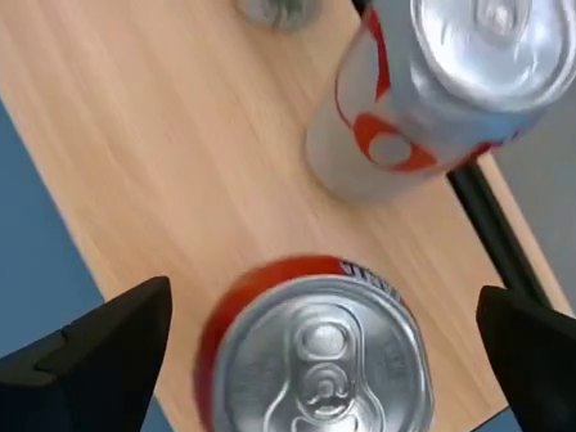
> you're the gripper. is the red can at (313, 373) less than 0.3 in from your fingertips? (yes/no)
no
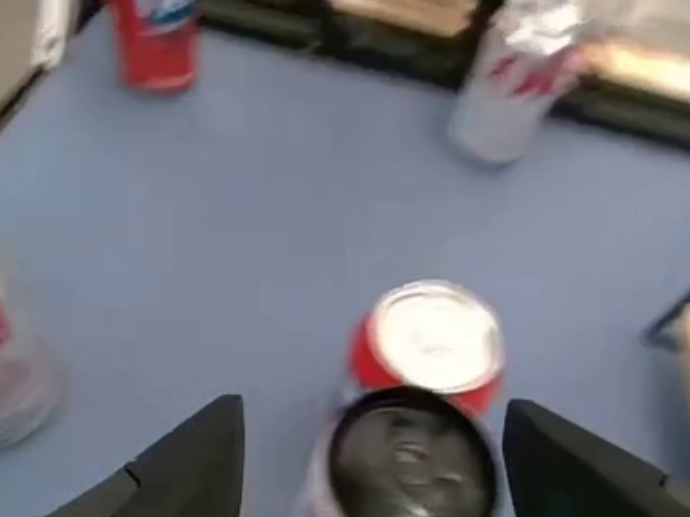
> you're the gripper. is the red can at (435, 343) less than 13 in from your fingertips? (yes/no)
yes
